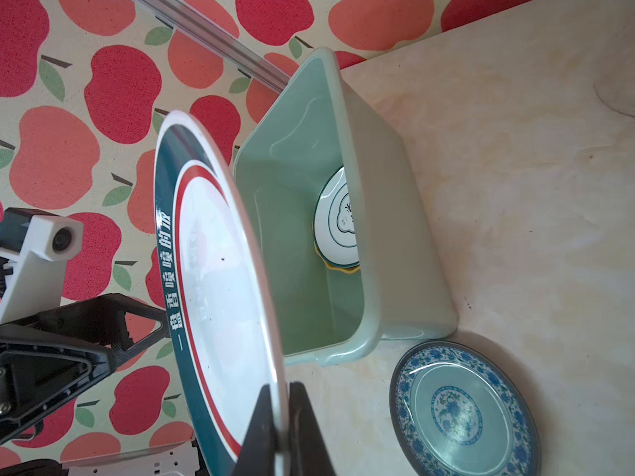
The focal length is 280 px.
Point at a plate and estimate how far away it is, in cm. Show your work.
Location: (466, 432)
Edge pixels: (392, 421), (533, 421)
Size in the image = 533 - 392 = 141 px
Actual size ~ 14.6 cm
Depth = focal length * actual size / size in the image = 280 * 14.6 / 141 = 29.0 cm
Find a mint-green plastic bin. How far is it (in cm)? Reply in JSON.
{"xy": [320, 129], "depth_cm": 47.0}
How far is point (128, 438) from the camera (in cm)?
75.6
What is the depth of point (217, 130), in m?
0.724
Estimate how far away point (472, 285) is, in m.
0.335
